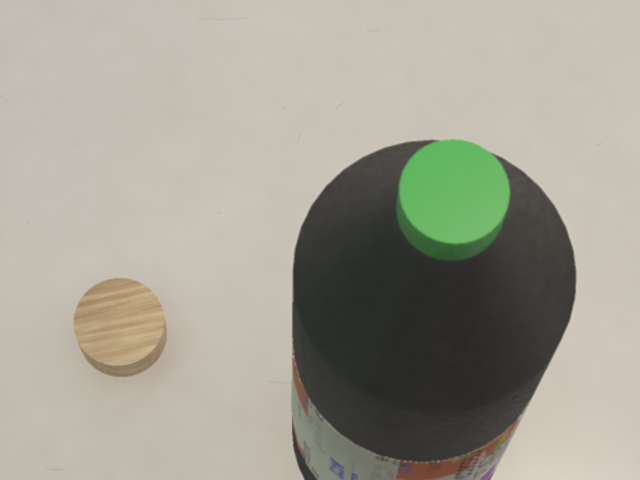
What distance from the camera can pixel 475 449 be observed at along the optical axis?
0.680m

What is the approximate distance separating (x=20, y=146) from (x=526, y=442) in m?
0.254

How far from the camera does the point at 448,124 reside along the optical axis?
34.77 inches

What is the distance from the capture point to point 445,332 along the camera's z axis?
0.581 meters

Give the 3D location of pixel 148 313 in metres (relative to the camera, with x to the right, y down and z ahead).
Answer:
(-0.071, 0.031, 0.834)

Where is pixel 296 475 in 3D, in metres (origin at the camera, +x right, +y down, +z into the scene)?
(-0.010, 0.098, 0.835)

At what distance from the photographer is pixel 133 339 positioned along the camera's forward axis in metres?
0.831

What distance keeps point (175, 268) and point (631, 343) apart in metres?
0.198

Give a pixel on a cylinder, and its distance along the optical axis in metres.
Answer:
[120, 327], 0.832 metres

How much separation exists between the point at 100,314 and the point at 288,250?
8.8 centimetres

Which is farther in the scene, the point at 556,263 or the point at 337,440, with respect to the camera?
the point at 337,440

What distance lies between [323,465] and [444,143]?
0.781 ft

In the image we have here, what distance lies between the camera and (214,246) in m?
0.865

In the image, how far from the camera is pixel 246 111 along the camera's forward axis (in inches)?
34.79

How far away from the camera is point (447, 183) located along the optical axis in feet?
1.789

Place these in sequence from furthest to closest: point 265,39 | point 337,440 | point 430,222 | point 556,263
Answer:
point 265,39, point 337,440, point 556,263, point 430,222

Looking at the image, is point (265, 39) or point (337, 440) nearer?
point (337, 440)

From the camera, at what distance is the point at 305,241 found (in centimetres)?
61.6
